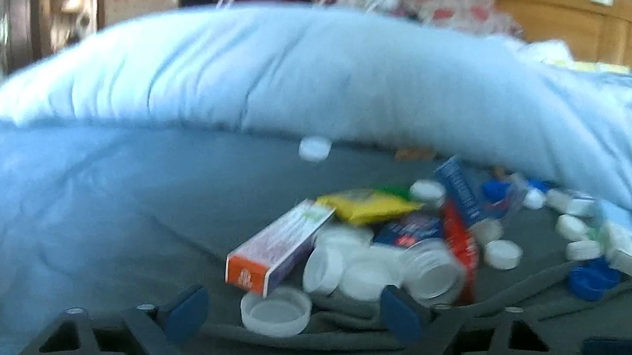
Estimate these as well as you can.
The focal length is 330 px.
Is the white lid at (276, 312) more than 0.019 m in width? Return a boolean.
True

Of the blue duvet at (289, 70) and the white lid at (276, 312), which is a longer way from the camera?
The blue duvet sits farther back.

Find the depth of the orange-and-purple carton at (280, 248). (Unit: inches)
Roughly 8.3 in.

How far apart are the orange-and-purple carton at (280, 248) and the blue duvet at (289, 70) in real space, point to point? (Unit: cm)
Around 32.1 cm.

